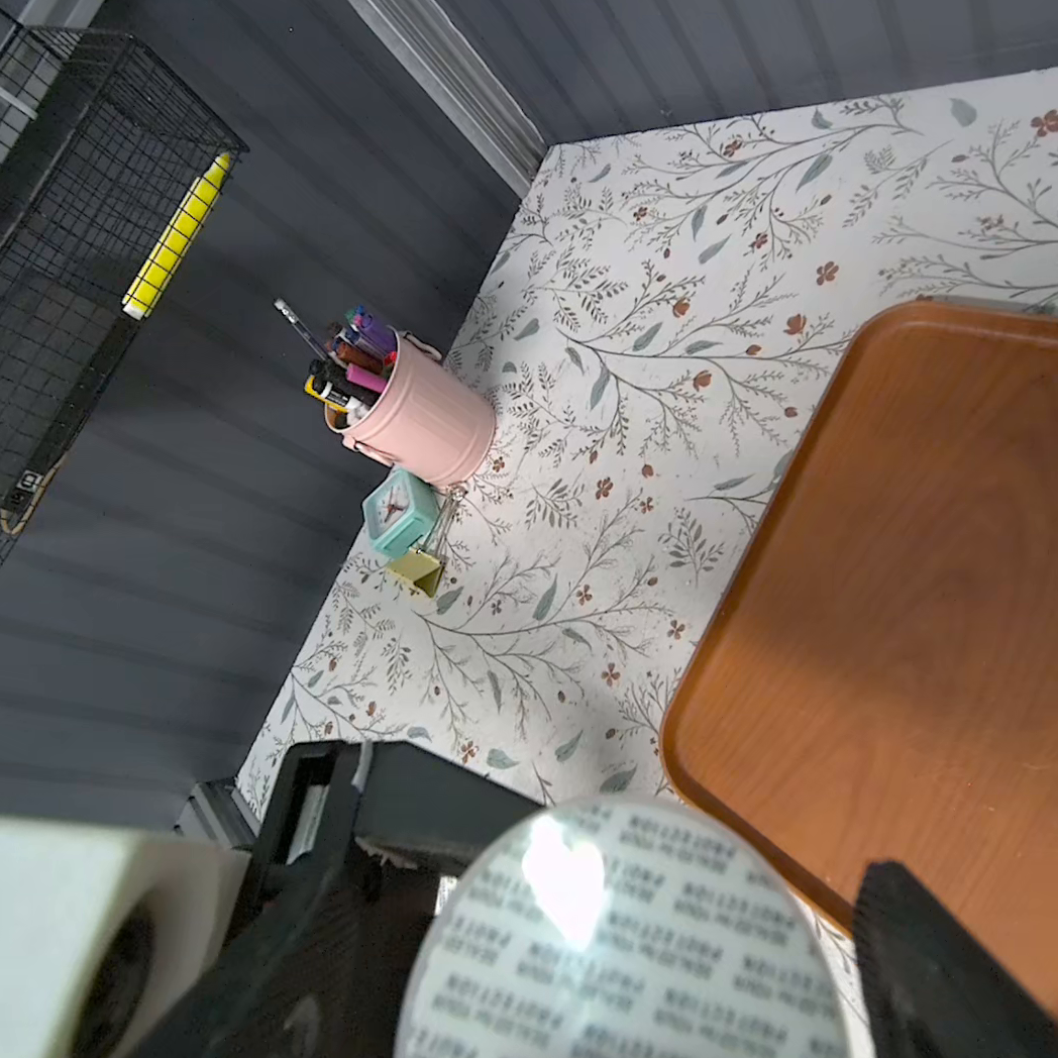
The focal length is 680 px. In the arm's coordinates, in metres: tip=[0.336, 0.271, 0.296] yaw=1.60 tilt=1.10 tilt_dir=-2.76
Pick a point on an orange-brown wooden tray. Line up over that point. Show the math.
Orange-brown wooden tray: pixel (968, 664)
Where the gripper would land: (616, 904)
Gap right in the image ≈ 0.025 m
Gap up in the image ≈ 0.105 m
Image right, in the arm's axes = (cos(yaw), sin(yaw)) = (cos(1.60), sin(1.60)) = (-0.029, 1.000)
Image up, in the arm's axes = (-sin(yaw), cos(yaw)) = (-1.000, -0.029)
Move = gap right · image right + gap up · image up = 0.025 · (-0.029, 1.000) + 0.105 · (-1.000, -0.029) = (-0.106, 0.022) m
Target = tip + move = (0.336, 0.271) + (-0.106, 0.022) = (0.230, 0.293) m
Distance to move = √((-0.106)² + 0.022²) = 0.108 m
Lined up before the move (within 0.02 m)? 0.108 ≥ 0.02, so no
